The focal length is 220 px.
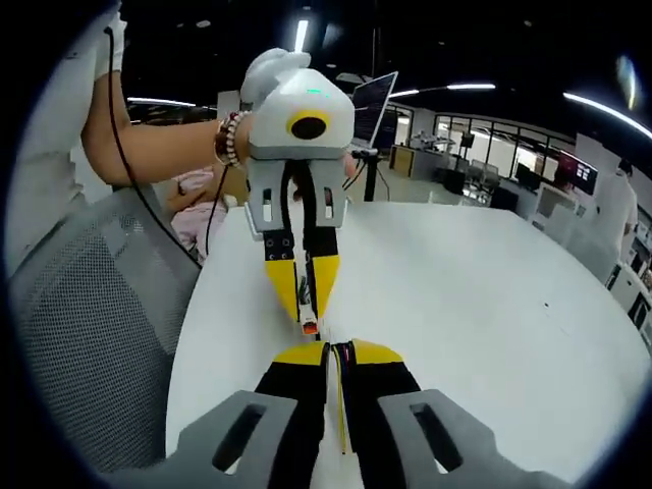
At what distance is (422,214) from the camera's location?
574mm

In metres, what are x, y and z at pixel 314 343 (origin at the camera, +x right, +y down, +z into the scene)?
(-0.011, 0.054, 0.112)

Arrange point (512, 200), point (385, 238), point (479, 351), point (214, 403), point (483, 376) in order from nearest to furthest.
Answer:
point (214, 403) → point (483, 376) → point (479, 351) → point (385, 238) → point (512, 200)

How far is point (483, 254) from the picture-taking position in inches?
16.01

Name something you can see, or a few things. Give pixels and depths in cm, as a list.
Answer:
- orange-tipped connector (309, 328): 15.5 cm

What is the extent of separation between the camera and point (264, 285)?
28.4cm

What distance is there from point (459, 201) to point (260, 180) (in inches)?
164.39

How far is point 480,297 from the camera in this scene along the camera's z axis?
0.282 metres

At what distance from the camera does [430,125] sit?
5245 millimetres

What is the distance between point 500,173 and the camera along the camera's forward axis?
3.859 m

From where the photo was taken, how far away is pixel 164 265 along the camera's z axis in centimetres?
23.9

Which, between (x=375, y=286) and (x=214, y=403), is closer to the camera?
(x=214, y=403)

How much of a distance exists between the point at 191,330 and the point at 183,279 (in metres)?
0.101

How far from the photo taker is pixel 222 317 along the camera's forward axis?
22.7cm

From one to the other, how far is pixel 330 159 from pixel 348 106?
0.057 m

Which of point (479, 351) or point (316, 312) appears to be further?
point (479, 351)

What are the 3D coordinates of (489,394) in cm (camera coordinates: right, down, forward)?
(16.7, 15.9, 14.5)

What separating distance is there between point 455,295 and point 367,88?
0.698 m
